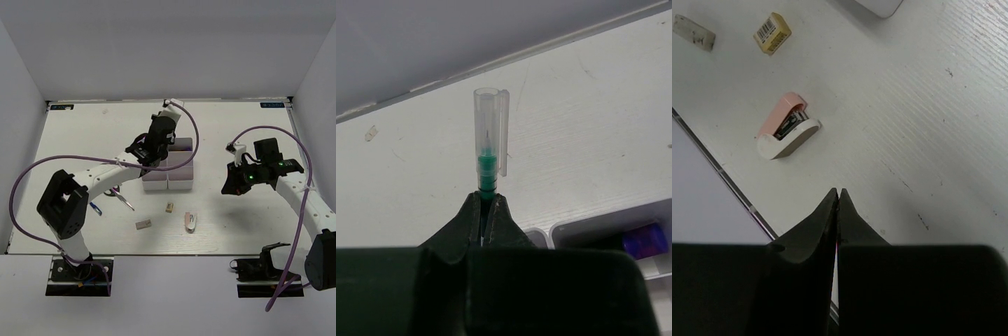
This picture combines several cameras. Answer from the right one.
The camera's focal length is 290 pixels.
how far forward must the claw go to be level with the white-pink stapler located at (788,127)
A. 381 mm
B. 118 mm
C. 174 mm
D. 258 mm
B
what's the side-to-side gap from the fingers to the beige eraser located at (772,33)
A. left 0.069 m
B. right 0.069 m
A
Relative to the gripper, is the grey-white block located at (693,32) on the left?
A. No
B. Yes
B
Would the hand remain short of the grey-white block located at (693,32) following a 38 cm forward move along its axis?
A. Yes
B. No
B
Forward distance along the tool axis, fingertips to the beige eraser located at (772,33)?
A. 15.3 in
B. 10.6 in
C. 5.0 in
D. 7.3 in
D
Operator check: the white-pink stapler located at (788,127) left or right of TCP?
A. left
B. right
A
